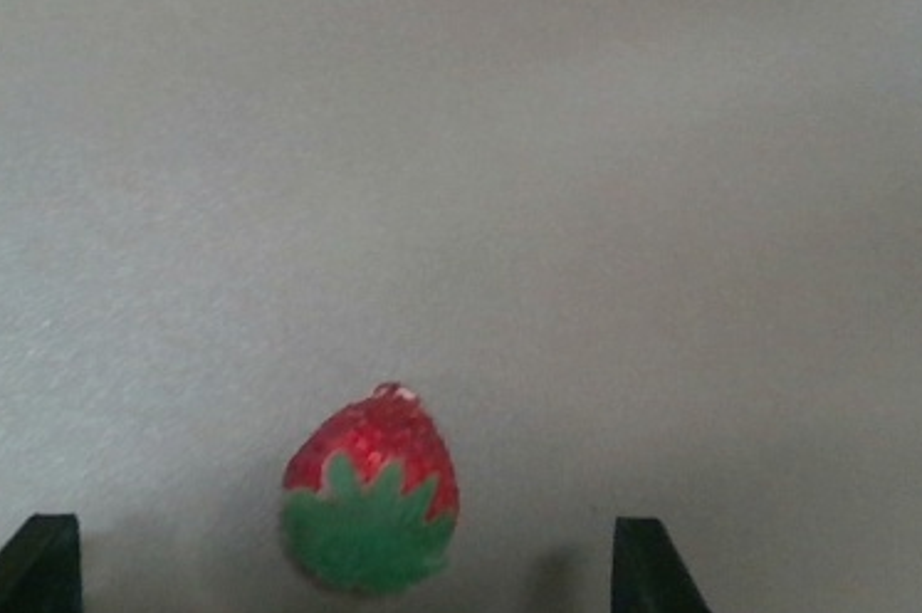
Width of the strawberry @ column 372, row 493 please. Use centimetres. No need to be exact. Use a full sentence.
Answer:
From the image, the width of the strawberry @ column 372, row 493 is estimated at 3 cm.
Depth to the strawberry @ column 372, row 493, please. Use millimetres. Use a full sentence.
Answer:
From where the picture was taken, the strawberry @ column 372, row 493 is about 161 mm away.
